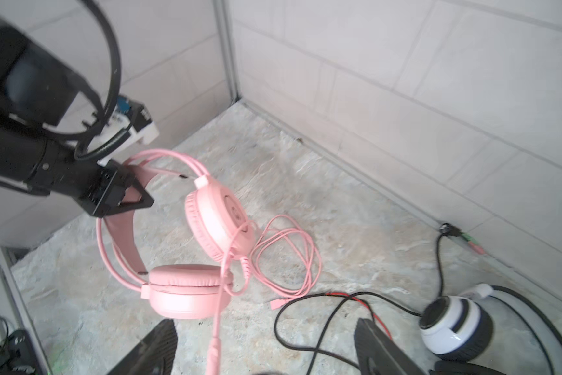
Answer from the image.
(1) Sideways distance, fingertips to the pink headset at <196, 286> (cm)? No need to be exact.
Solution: 7 left
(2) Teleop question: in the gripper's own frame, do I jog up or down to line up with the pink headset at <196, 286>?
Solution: down
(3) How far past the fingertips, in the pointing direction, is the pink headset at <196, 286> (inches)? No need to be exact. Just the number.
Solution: 5
